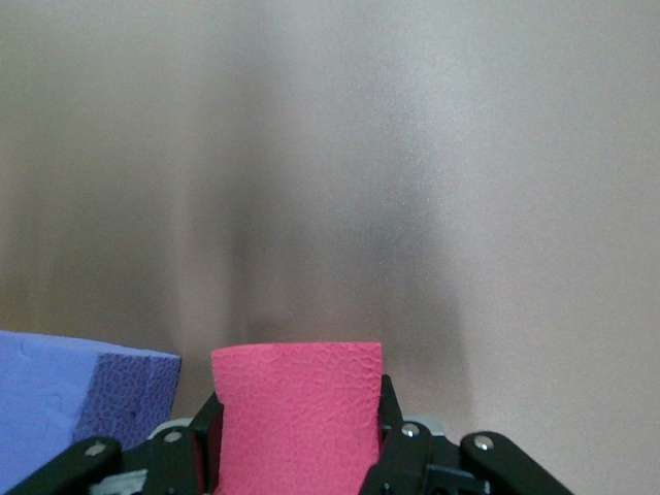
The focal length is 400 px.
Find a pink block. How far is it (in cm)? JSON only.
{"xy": [301, 401], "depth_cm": 12.9}
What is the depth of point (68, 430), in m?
0.137
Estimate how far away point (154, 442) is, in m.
0.110
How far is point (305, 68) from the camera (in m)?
0.239
